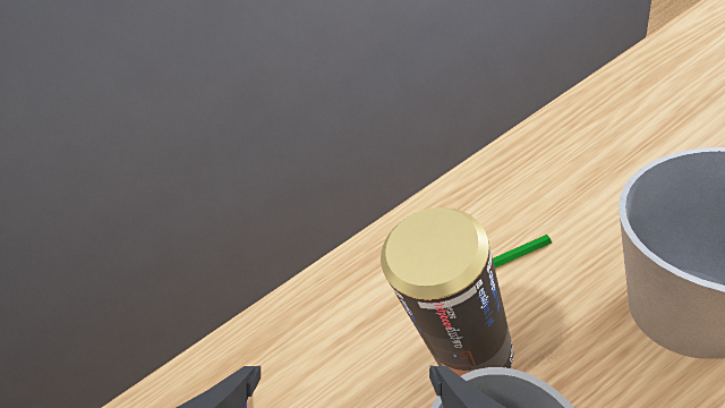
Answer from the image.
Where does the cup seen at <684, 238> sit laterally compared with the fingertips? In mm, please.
210 mm to the right
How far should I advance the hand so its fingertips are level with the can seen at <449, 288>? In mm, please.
Around 18 mm
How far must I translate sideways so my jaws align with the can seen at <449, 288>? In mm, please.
45 mm to the right
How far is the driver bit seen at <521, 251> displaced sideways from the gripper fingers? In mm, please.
135 mm to the right
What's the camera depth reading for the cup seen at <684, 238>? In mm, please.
Around 246 mm
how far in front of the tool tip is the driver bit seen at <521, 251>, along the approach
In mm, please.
Around 155 mm
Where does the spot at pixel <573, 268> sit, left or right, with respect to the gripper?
Right
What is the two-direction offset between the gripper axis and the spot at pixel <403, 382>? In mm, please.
38 mm to the right; 66 mm down
